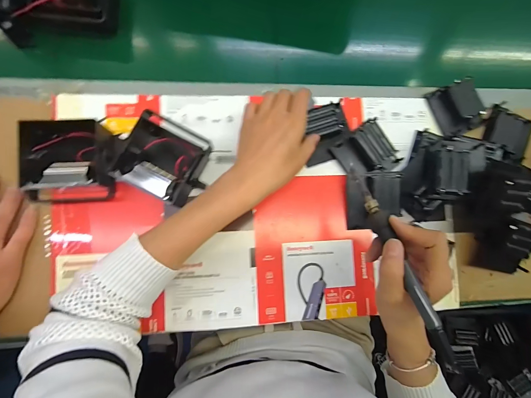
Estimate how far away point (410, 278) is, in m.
0.250
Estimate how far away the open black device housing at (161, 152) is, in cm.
34.9
